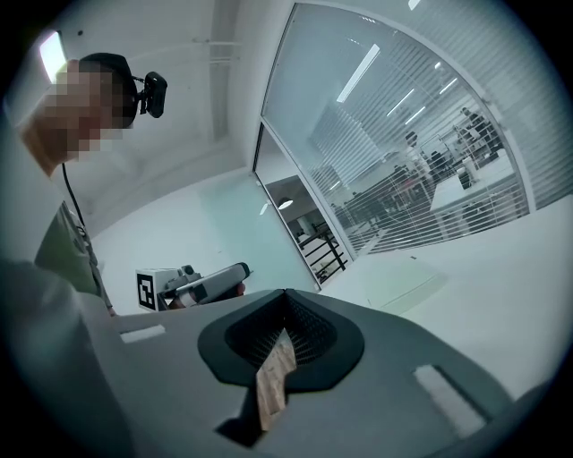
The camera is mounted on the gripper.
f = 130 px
Q: Which sits closer to the camera, pixel <179, 208> or pixel <353, 210>, in this frame?
[1] pixel <179, 208>
[2] pixel <353, 210>
A: [2] pixel <353, 210>
Q: Which sits closer to the camera, pixel <347, 180> or pixel <248, 188>, in this frame?
[1] pixel <248, 188>
[2] pixel <347, 180>
A: [2] pixel <347, 180>
Q: Which sits closer to the camera, pixel <180, 149> or pixel <181, 207>, in this frame?
[1] pixel <180, 149>
[2] pixel <181, 207>
A: [2] pixel <181, 207>
Q: Find the depth of pixel <253, 199>.
[1] 1.89 metres
[2] 1.11 metres
A: [1] 1.89 metres
